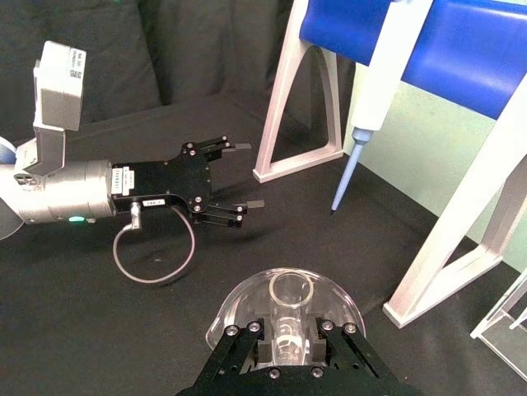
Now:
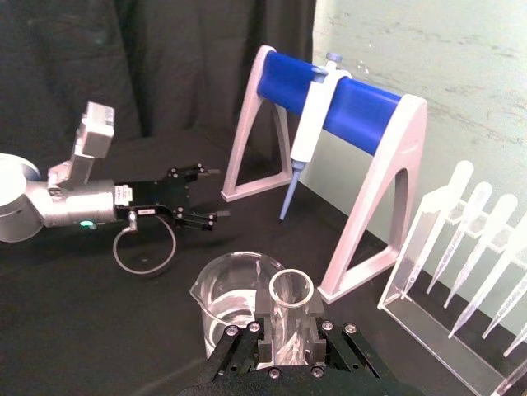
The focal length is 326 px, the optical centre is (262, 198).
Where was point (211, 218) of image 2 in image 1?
[239, 210]
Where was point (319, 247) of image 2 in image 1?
[381, 243]
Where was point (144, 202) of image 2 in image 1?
[150, 190]
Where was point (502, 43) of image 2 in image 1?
out of view
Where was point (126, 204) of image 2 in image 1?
[126, 193]
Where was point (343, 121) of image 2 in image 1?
[438, 66]
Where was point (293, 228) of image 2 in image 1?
[347, 220]
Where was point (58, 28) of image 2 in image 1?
out of view
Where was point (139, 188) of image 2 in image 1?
[144, 171]
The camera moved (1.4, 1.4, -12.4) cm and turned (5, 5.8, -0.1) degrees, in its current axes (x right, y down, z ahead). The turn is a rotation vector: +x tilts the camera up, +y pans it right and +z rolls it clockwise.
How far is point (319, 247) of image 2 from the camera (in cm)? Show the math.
In image 1: (381, 243)
Lens distortion: small
Without the rotation = (381, 243) rotated by (-5, -5.8, 0.1) degrees = (346, 271)
Parallax in x = 346 - 319 = 27 px
Pixels from centre = 346 - 262 = 84 px
Depth = (focal length × move right - pixels from centre × move ahead) / parallax = (326 × 1.4 - 84 × (-12.4)) / 27 = (456.4 - (-1041.6)) / 27 = 1498 / 27 = 55.5 cm
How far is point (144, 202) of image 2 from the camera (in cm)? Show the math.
In image 1: (150, 190)
Lens distortion: small
Without the rotation = (150, 190) rotated by (-5, -5.8, 0.1) degrees = (111, 219)
Parallax in x = 111 - 144 = -33 px
Pixels from centre = 111 - 262 = -151 px
Depth = (focal length × move right - pixels from centre × move ahead) / parallax = (326 × 1.4 - (-151) × (-12.4)) / (-33) = (456.4 - 1872.4) / (-33) = -1416 / (-33) = 42.9 cm
